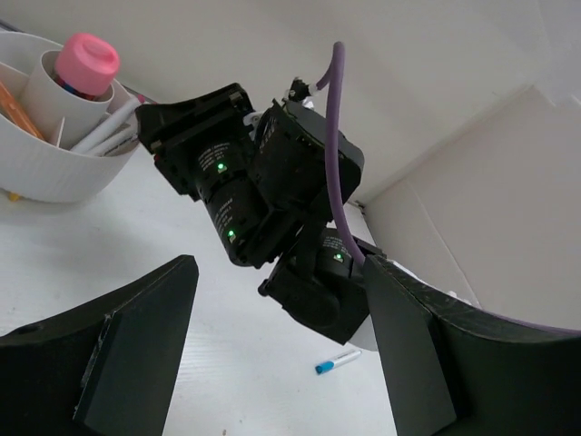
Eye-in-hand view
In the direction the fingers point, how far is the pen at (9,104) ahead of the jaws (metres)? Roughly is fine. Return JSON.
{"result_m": 0.19}
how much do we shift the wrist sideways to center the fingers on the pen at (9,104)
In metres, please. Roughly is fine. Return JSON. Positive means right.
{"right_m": -0.24}
